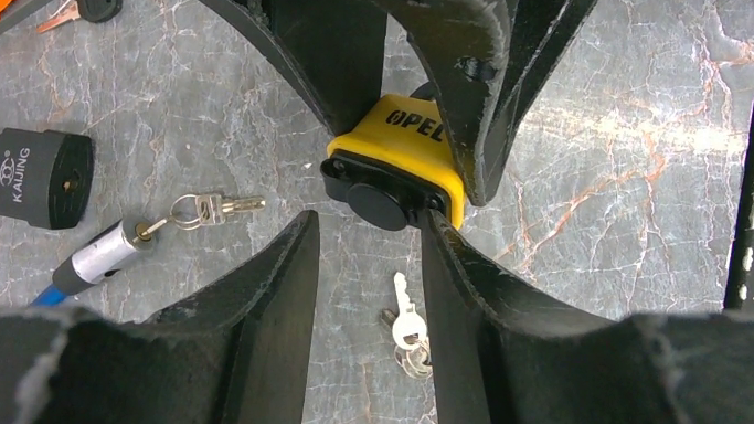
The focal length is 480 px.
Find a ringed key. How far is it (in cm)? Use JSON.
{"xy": [96, 4], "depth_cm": 29.3}
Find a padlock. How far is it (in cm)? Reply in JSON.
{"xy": [41, 171], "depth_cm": 26.8}
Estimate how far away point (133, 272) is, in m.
0.288
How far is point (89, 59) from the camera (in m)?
0.299
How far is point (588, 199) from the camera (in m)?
0.247
